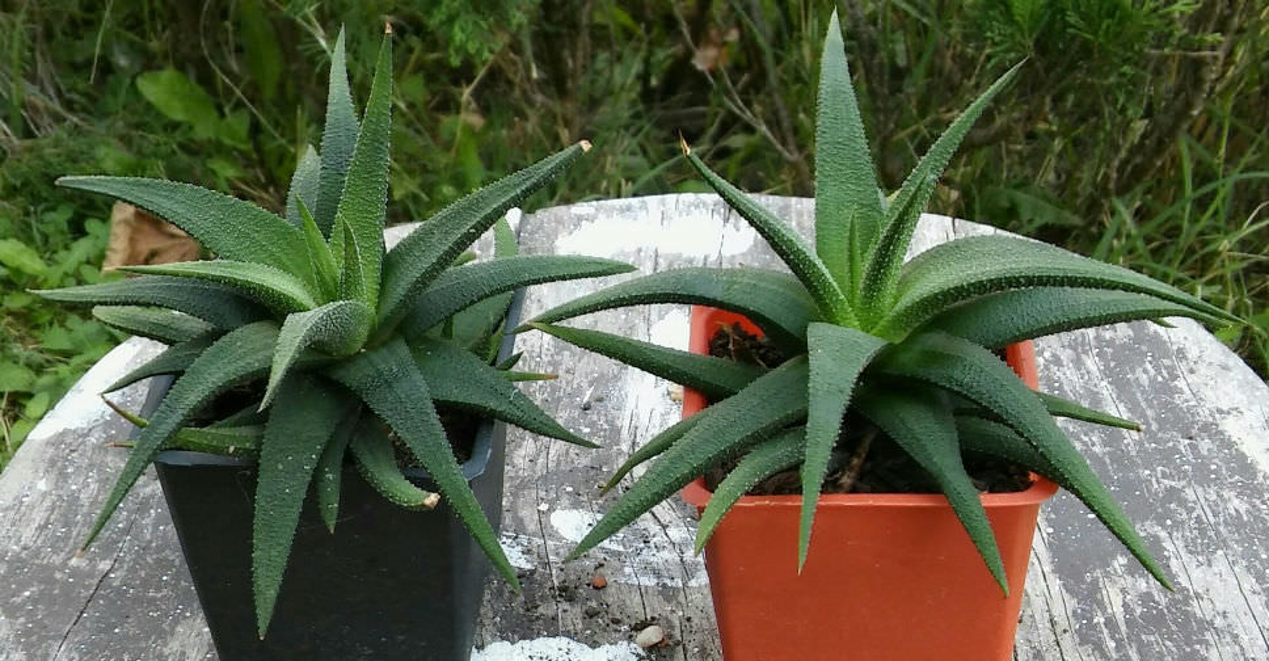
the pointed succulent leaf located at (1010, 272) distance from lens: 466 mm
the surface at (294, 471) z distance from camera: 490 mm
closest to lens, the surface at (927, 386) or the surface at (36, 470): The surface at (927, 386)
